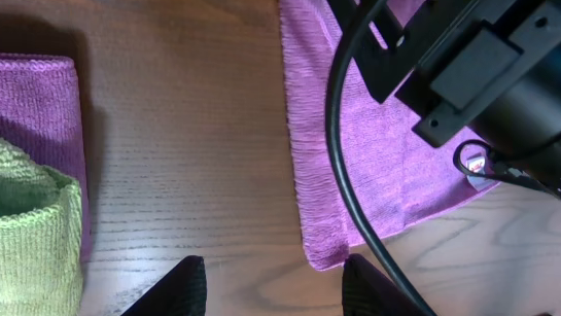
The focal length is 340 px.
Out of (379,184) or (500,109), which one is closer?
(500,109)

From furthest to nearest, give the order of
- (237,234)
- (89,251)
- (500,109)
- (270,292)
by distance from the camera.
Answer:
(270,292) > (237,234) > (89,251) > (500,109)

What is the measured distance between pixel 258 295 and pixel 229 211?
9.2 cm

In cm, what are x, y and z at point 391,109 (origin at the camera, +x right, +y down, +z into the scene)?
(9.5, -4.1, 28.8)

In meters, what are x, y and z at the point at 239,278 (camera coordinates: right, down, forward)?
(-0.035, 0.101, 0.282)

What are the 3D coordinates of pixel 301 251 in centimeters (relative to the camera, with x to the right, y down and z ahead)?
(1.8, 8.4, 30.1)

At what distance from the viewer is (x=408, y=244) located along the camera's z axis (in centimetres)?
36.0

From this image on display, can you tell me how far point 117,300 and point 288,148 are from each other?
0.557 ft

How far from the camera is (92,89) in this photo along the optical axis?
0.192 m

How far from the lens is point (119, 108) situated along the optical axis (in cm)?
20.2

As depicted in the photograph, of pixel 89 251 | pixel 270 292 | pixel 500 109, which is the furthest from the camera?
pixel 270 292

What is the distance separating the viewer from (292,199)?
27.9 centimetres

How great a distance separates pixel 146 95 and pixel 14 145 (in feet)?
0.251

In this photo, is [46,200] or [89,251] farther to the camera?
[89,251]

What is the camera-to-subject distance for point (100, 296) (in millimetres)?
235

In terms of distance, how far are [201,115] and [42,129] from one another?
9.3cm

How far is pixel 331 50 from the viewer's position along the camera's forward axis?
0.820 ft

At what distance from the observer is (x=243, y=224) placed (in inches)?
10.51

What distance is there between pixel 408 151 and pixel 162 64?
22.6cm

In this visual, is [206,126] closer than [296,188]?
Yes

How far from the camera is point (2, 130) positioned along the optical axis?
0.477 feet

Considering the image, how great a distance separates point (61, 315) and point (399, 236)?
297 millimetres

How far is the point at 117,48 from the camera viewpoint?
0.192 m
